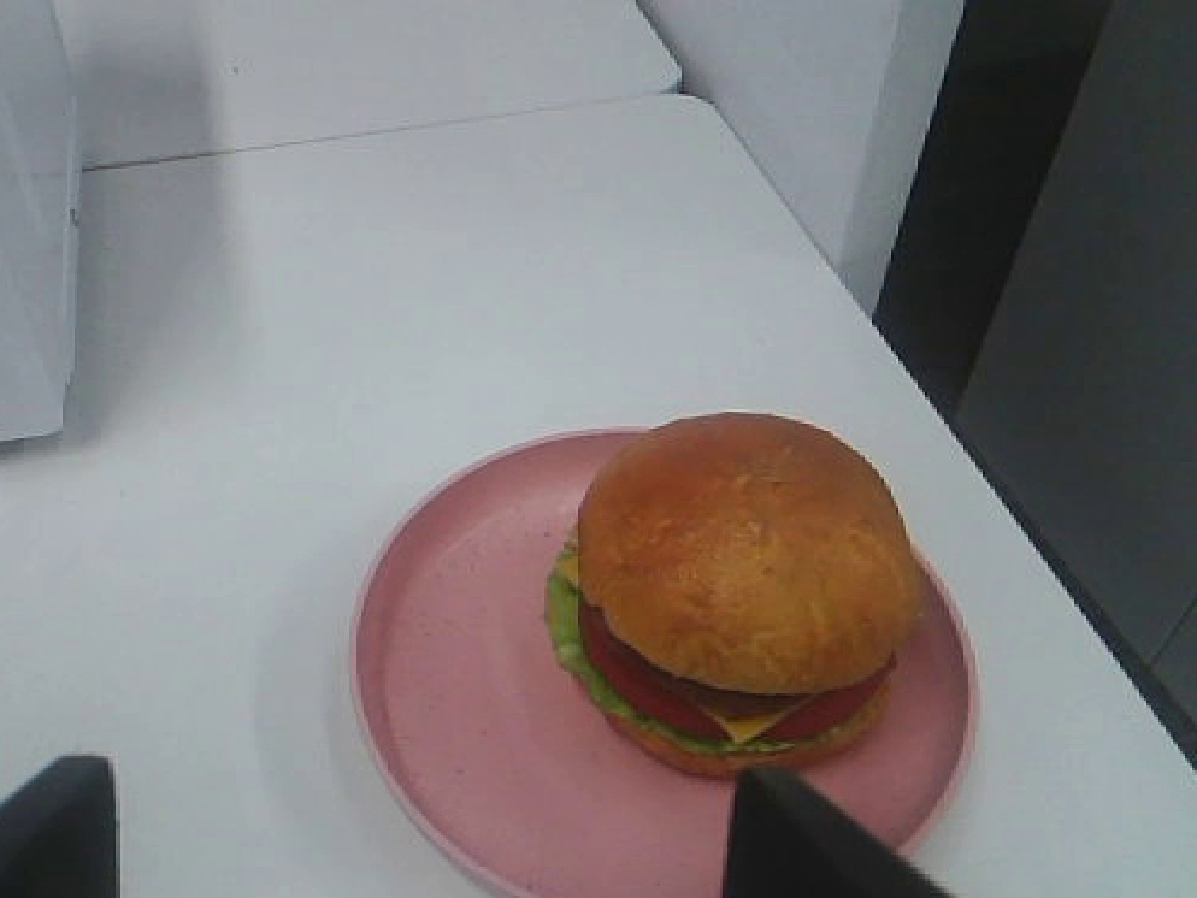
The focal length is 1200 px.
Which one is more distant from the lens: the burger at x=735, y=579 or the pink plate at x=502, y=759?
the pink plate
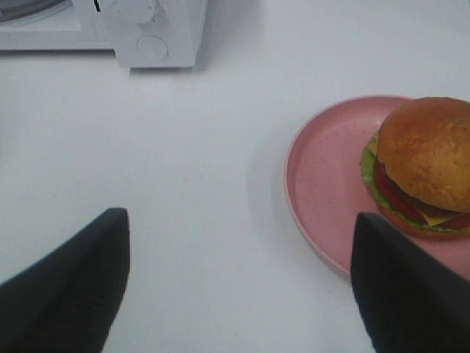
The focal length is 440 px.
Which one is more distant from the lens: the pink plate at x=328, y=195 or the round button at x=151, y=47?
the round button
